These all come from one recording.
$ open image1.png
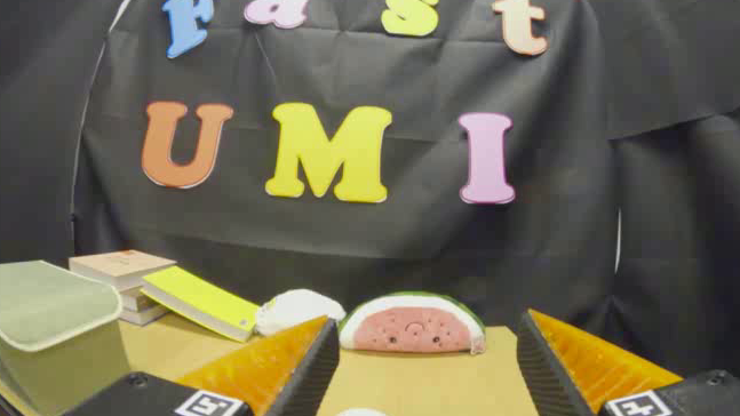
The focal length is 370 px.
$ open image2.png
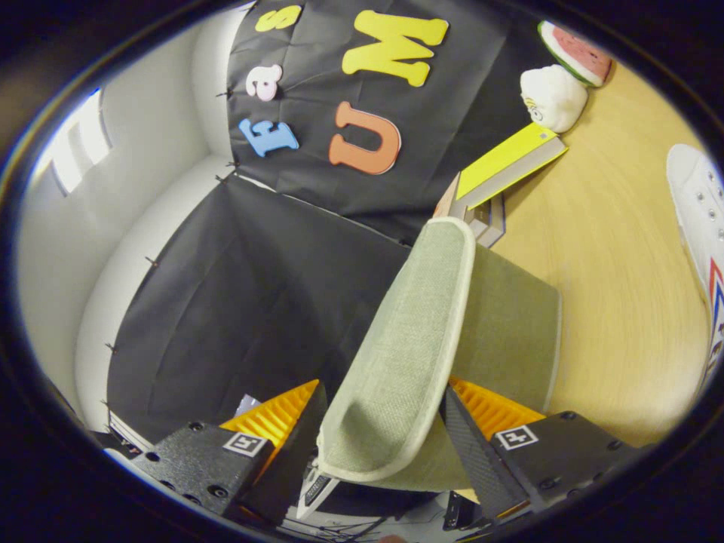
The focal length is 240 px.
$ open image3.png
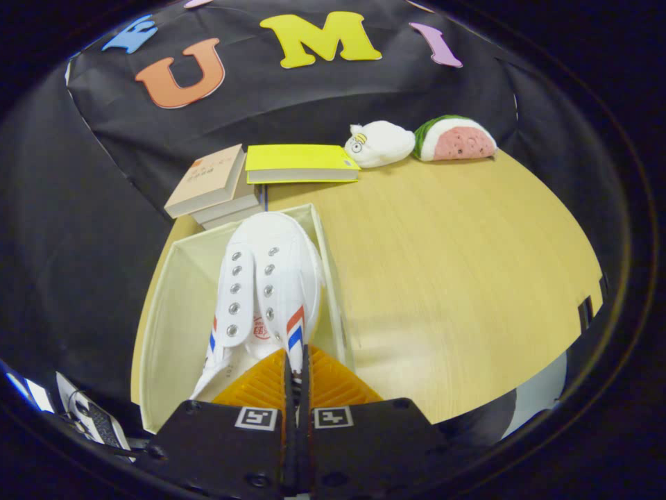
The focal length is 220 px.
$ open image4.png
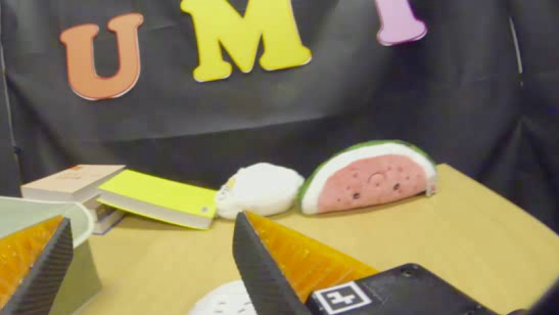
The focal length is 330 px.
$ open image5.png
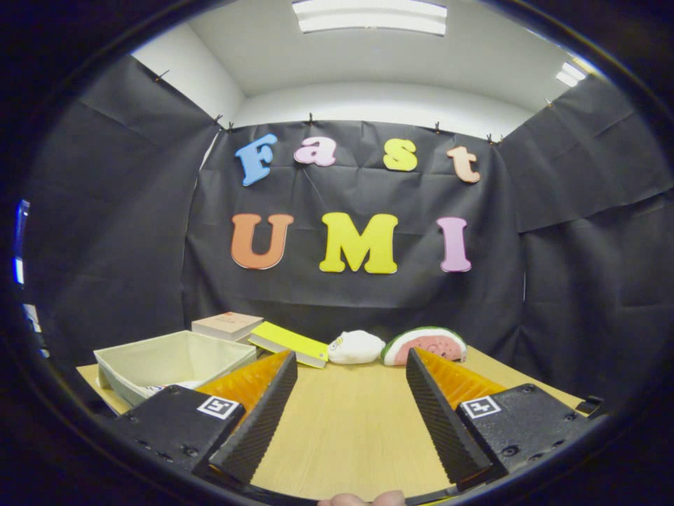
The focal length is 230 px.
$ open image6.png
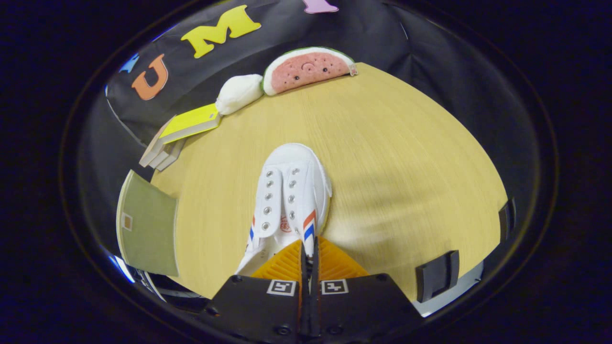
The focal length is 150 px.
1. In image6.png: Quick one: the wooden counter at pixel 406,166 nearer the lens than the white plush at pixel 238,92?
yep
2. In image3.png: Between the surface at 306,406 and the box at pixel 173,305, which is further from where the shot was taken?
the box at pixel 173,305
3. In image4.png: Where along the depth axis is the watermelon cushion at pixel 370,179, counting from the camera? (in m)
0.686 m
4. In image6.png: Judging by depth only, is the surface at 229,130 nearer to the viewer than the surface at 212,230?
nope
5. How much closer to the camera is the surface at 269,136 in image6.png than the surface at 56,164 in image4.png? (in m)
0.676 m
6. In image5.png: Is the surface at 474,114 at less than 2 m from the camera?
yep
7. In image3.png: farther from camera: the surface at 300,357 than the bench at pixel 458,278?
nope
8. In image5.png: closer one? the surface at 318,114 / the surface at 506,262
the surface at 506,262
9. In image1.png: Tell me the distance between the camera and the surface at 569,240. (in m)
0.971 m
